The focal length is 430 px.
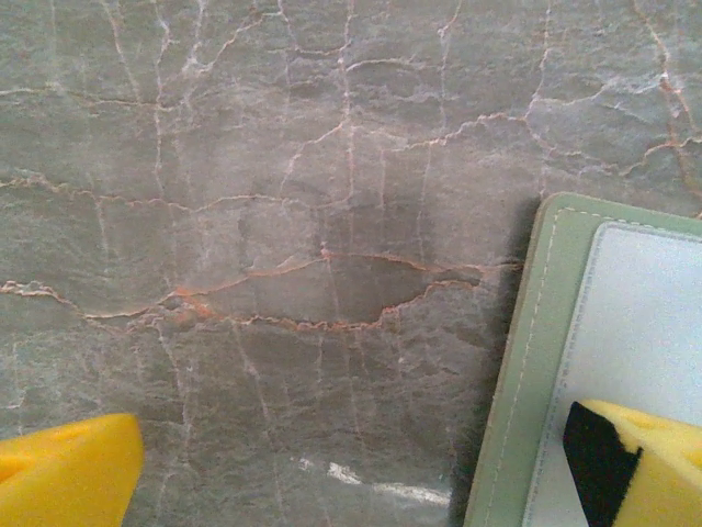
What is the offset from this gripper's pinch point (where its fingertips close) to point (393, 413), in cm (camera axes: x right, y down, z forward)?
(1.0, 0.1, 1.1)

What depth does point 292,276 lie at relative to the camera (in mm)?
104

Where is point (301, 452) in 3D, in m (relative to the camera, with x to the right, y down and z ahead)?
(-0.011, 0.046, 0.106)

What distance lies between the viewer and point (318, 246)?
10.3 centimetres

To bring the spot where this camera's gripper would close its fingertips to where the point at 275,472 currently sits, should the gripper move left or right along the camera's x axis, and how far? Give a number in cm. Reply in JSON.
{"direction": "left", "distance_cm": 1.9}

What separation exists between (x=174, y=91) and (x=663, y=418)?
0.124 m

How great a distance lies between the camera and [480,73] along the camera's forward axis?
98 millimetres

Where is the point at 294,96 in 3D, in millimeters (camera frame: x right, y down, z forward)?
(-12, -39, 101)

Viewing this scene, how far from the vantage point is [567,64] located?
3.82 inches

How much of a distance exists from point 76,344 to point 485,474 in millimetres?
106

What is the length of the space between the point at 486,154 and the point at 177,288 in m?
0.080

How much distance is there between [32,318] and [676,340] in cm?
15.6

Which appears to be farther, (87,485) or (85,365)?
(85,365)

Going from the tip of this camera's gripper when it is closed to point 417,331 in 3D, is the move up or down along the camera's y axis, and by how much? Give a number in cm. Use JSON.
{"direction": "up", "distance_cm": 1.9}

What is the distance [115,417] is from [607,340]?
110 millimetres

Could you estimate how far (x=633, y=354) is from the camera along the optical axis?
3.94 inches

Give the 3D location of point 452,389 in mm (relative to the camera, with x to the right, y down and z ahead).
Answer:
(26, 30, 103)

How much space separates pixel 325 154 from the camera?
0.332ft

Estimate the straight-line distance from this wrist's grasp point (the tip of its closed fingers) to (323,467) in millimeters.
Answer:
21

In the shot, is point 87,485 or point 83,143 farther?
point 83,143

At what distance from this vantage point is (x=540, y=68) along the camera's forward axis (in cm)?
9.7

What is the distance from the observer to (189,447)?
0.108 meters

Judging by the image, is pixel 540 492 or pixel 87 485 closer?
pixel 87 485

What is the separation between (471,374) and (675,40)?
0.088 m

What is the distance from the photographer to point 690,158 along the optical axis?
9.7 cm
